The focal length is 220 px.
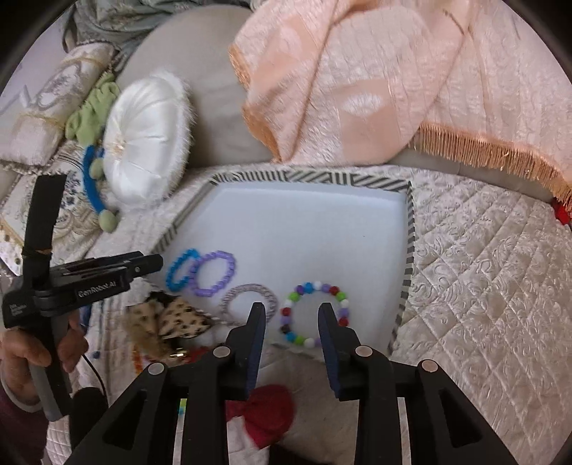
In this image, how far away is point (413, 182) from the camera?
295 mm

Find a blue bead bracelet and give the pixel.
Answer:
[181,268]

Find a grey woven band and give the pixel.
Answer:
(250, 292)

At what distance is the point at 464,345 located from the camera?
0.144m

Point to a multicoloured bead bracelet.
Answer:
[315,313]

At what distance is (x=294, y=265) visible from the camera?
0.818ft

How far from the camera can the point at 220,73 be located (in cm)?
35.0

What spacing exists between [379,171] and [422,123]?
0.380ft

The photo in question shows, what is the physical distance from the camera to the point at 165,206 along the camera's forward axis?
0.451 meters

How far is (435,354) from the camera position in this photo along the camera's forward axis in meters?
0.151

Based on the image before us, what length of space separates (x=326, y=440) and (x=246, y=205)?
1.084 ft

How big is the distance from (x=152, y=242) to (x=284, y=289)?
0.302 meters

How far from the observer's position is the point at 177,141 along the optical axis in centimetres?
39.1

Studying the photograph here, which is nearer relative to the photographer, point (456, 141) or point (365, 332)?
point (365, 332)

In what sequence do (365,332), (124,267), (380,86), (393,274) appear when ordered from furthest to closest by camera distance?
(380,86) > (393,274) > (365,332) > (124,267)

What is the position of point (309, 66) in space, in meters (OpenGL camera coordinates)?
(0.036, 0.302, -0.260)

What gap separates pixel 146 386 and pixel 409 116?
0.379 m

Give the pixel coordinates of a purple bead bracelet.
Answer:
[218,270]

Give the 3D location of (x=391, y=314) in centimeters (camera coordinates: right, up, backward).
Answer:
(9.5, -5.5, -18.0)

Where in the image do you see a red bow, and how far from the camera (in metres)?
(268, 411), 0.139 metres

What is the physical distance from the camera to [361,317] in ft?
0.633

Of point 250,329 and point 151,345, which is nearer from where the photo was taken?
point 250,329

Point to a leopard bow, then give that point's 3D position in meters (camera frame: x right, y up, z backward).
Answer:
[172, 322], at (-0.107, -0.063, -0.177)
